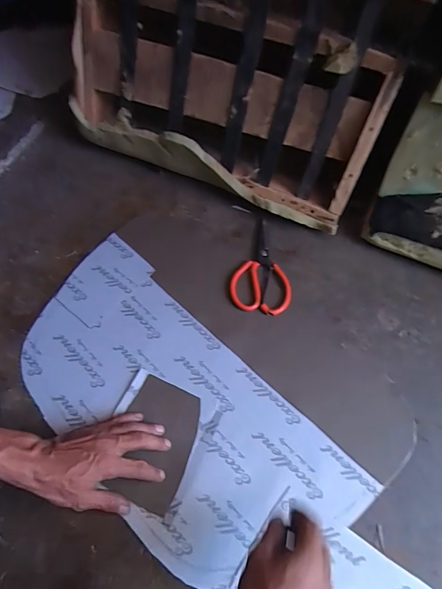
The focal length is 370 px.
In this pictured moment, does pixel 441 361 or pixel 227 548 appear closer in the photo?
pixel 227 548

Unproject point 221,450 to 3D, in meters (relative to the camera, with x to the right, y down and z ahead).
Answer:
(0.000, 0.218, 0.522)

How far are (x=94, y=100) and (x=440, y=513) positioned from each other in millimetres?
884

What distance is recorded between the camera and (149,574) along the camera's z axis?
1.484 ft

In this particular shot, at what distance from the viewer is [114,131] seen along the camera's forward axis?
2.350ft

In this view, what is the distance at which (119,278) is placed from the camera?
2.102ft

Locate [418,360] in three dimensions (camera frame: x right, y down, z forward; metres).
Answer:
(0.318, 0.107, 0.599)

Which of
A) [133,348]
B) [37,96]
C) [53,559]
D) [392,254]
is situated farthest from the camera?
[37,96]

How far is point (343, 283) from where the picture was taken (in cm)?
66.1

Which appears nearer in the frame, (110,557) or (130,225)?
(110,557)

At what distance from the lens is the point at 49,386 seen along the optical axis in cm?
55.4

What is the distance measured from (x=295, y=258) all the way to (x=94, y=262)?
356mm

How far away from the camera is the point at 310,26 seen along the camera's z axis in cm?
54.9

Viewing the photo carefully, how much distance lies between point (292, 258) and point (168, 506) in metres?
0.436

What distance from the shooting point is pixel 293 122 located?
0.621m

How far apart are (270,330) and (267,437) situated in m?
0.165

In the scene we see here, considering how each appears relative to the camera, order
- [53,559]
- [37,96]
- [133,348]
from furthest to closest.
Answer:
[37,96] → [133,348] → [53,559]

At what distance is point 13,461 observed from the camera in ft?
1.337

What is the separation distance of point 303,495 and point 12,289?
1.813 ft

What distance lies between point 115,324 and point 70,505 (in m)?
0.261

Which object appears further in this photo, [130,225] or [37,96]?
[37,96]

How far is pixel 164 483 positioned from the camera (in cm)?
49.4

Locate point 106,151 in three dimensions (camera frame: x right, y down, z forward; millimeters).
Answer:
(-236, -293, 767)
